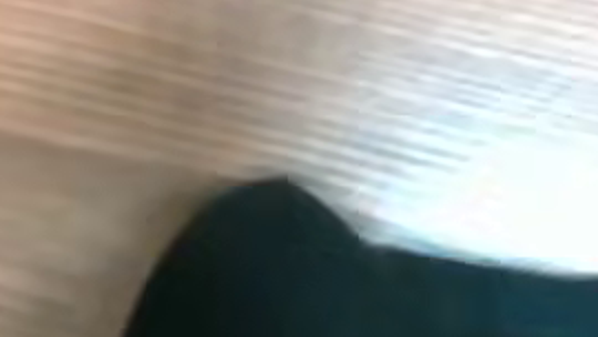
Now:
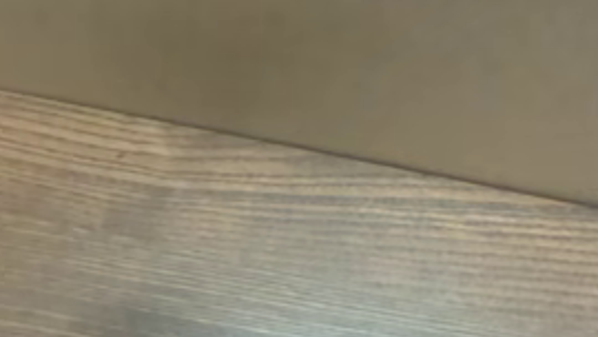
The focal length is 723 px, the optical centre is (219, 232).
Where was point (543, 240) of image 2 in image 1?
out of view
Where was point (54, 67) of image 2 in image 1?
out of view
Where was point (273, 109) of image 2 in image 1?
out of view
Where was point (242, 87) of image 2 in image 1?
out of view
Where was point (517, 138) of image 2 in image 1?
out of view
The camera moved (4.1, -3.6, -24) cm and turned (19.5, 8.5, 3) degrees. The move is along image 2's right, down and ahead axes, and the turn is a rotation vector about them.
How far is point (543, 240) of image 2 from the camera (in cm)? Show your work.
In image 1: out of view, so can't triangulate
Estimated depth ≈ 44.8 cm
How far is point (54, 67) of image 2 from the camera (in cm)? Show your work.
In image 1: out of view, so can't triangulate
Estimated depth ≈ 42.4 cm
